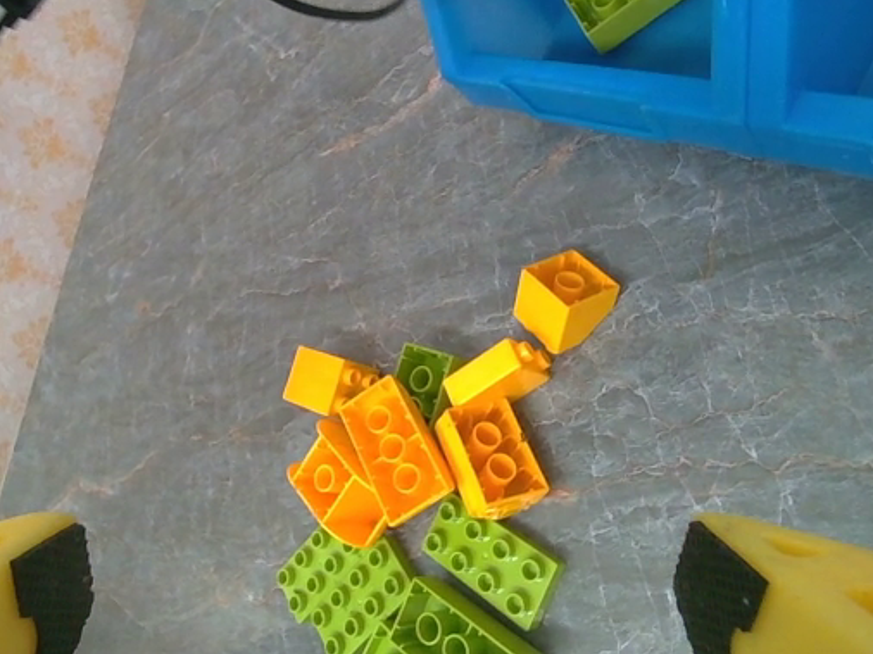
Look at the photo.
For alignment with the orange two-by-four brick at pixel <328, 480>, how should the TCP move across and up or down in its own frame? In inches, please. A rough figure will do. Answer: 1 to the left and 6 down
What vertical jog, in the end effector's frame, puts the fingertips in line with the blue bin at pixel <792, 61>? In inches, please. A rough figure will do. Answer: 2 up
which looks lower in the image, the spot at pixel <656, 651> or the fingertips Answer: the spot at pixel <656, 651>
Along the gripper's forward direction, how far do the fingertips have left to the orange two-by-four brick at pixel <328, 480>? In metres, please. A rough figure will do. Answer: 0.19
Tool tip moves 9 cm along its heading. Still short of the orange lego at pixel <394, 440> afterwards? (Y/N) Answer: Y
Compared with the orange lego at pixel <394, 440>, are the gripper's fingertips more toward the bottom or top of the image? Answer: bottom
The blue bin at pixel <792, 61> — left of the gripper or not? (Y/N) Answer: N
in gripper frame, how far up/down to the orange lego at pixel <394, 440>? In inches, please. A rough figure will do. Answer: 5 down
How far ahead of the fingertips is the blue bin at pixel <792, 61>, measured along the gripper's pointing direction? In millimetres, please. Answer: 159
